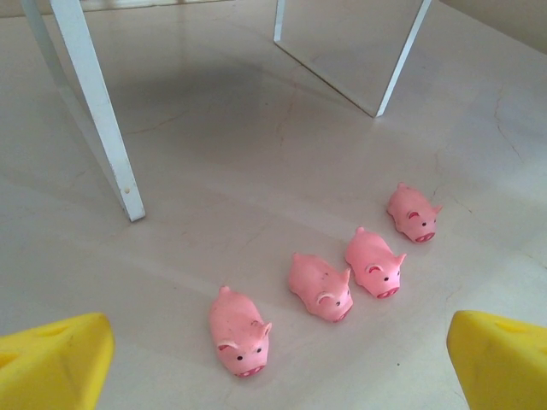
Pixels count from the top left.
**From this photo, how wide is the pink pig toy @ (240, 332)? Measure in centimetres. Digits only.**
3.1

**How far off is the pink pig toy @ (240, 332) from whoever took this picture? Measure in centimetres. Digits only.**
18.5

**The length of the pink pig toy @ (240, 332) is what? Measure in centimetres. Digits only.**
4.6

